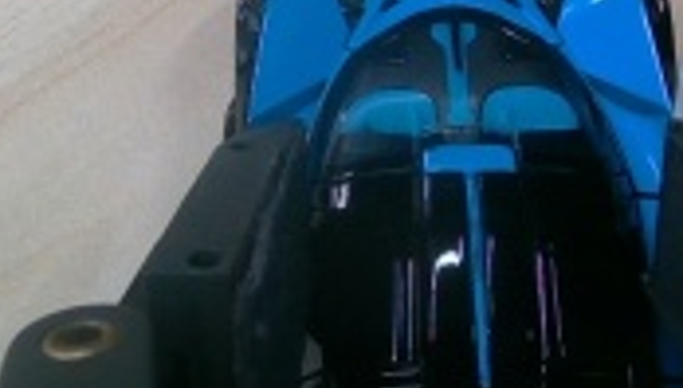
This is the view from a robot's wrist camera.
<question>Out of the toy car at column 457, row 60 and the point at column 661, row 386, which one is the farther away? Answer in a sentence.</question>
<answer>I think the toy car at column 457, row 60.</answer>
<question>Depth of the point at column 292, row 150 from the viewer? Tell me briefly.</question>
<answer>Close to 9.2 centimeters.</answer>
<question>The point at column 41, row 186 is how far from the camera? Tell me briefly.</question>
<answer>Approximately 14.6 centimeters.</answer>
